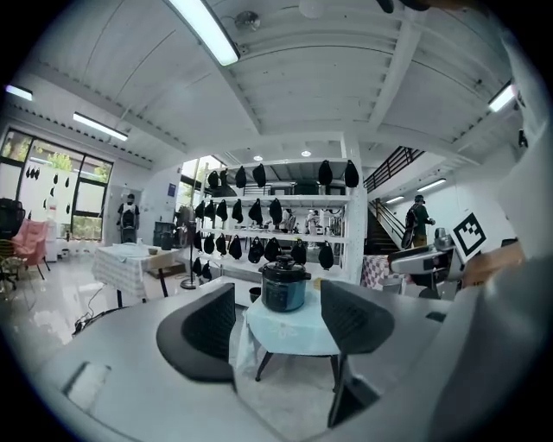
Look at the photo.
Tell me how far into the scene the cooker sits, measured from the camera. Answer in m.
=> 0.60
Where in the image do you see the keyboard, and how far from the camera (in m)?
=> no keyboard in view
